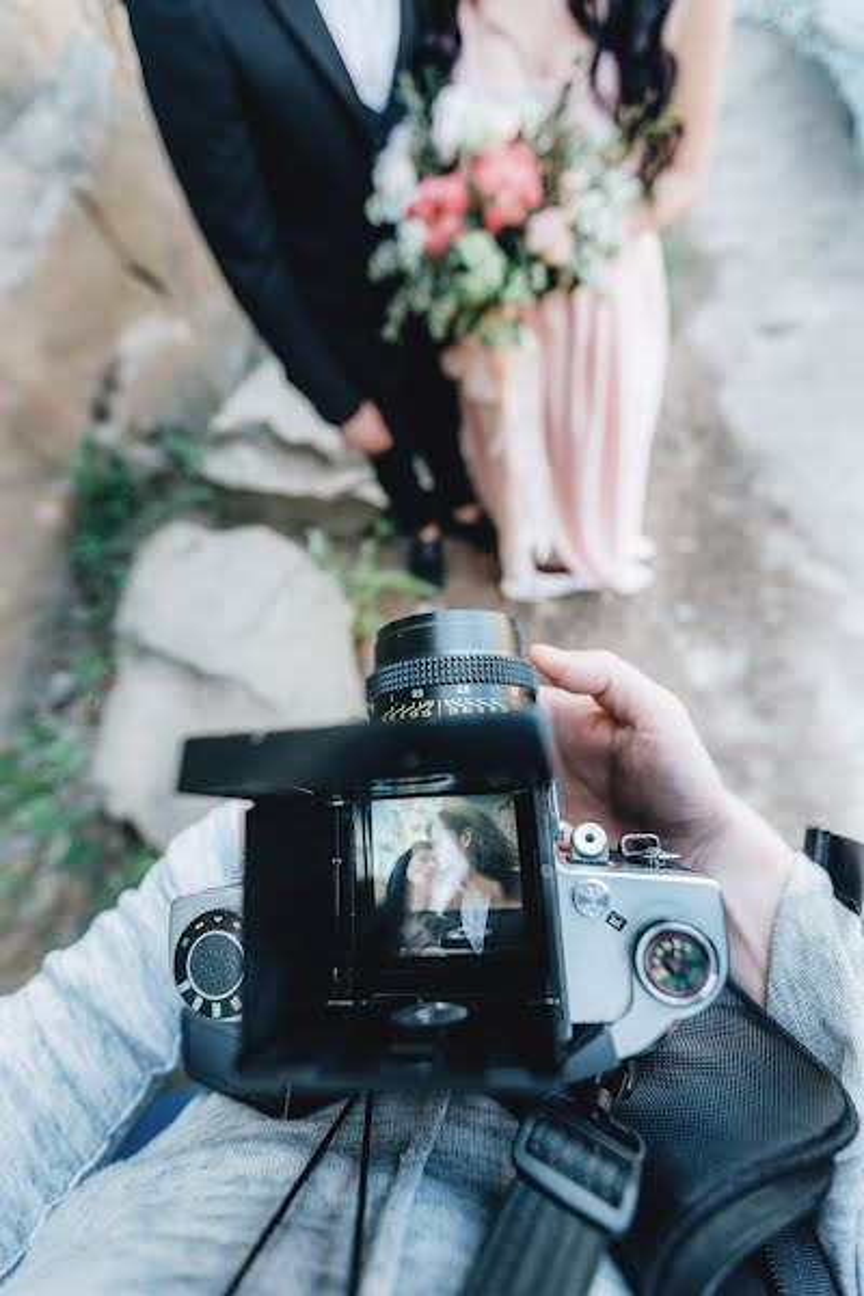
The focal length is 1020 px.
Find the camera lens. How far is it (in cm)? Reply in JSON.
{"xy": [450, 666], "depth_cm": 36.8}
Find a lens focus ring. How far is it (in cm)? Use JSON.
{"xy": [452, 672], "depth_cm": 36.6}
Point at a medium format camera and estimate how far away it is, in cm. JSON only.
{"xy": [435, 893], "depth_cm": 33.0}
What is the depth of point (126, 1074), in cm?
39.5
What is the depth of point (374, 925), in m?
0.332
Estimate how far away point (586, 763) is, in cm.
44.8
